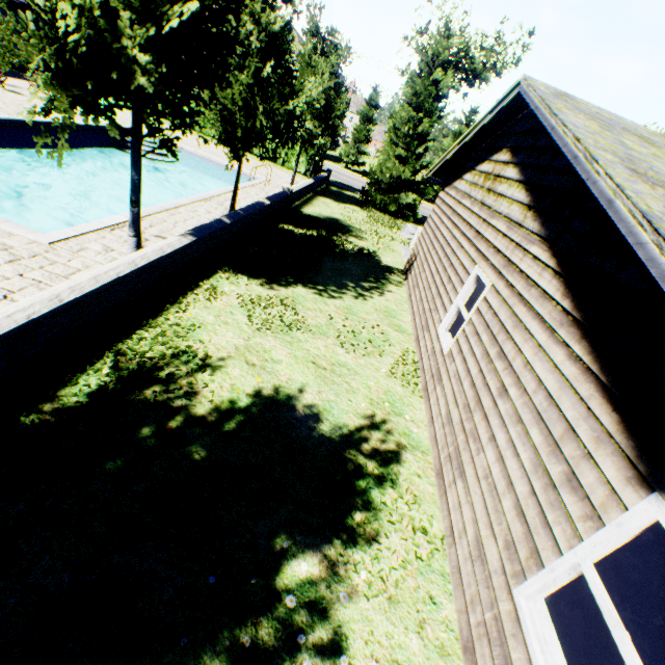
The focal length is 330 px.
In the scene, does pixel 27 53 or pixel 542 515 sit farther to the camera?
pixel 27 53

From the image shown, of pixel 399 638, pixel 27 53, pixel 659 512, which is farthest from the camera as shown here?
pixel 27 53

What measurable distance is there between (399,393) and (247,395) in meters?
3.02

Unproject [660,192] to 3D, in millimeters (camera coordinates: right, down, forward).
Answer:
(2964, -1263, 3006)

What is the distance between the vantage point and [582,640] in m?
3.85

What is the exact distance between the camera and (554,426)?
3.27 metres

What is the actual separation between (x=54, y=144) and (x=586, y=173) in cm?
1946

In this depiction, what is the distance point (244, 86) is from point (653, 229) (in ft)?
35.1

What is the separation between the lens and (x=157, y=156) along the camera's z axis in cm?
1891

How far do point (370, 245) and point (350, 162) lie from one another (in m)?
30.2

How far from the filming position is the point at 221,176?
19.7 m

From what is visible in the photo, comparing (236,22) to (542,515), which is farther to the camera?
(236,22)

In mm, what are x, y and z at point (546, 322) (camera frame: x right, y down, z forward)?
(2537, -117, 3951)

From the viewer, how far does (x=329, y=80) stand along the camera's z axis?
16.7 meters

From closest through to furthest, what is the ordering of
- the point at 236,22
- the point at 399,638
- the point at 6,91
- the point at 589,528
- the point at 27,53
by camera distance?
the point at 589,528 → the point at 399,638 → the point at 27,53 → the point at 236,22 → the point at 6,91

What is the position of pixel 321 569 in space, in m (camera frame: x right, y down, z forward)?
(-0.12, 2.52, 3.54)

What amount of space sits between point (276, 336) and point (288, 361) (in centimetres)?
78

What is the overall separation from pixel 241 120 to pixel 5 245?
6874mm

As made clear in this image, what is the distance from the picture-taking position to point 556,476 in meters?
3.04

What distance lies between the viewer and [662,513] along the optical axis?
2.15 m

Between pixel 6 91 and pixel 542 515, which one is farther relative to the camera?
pixel 6 91

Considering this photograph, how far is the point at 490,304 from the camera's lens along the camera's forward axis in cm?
542

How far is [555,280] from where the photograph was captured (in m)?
4.07
